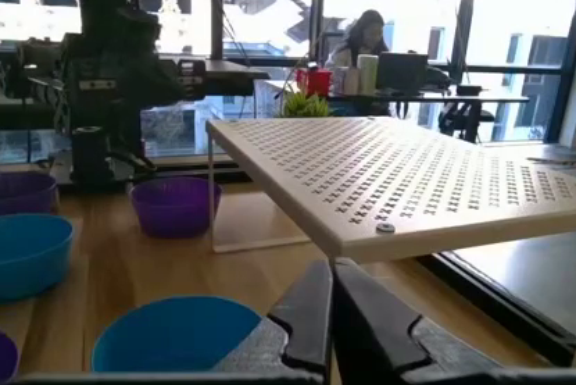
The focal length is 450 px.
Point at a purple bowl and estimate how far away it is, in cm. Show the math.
Location: (174, 207)
Endpoints: (133, 207), (208, 207)
Size in pixels = 208 - 133 = 75 px
Physical size ≈ 9.1 cm
Distance = focal length · physical size / size in pixels = 450 · 9.1 / 75 = 54.6 cm
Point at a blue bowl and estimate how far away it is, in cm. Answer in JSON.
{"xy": [15, 245], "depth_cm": 48.0}
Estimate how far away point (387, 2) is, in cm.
366.5
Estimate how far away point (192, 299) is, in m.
0.352
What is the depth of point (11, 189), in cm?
61.9
